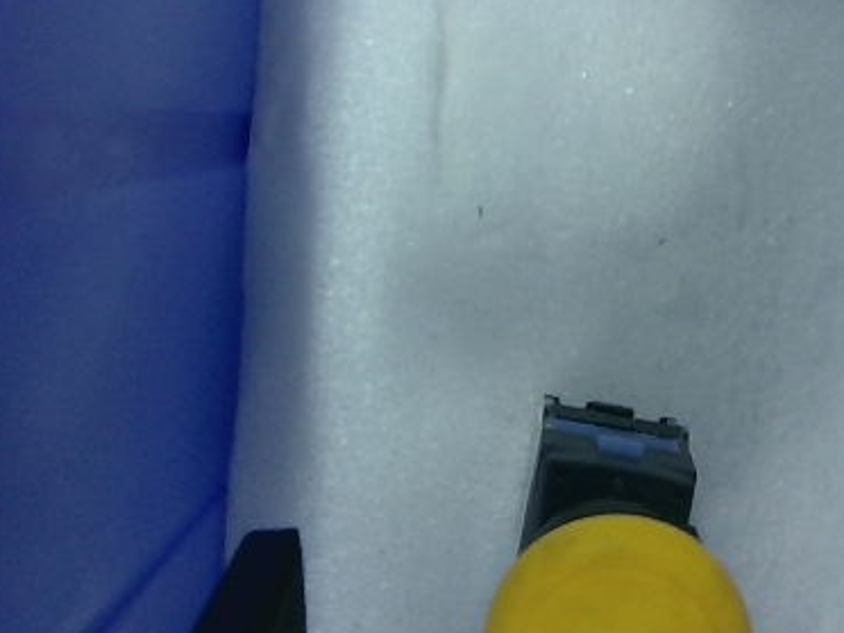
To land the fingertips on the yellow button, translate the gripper 0.0 inches to the left, 0.1 inches down and 0.5 inches back.
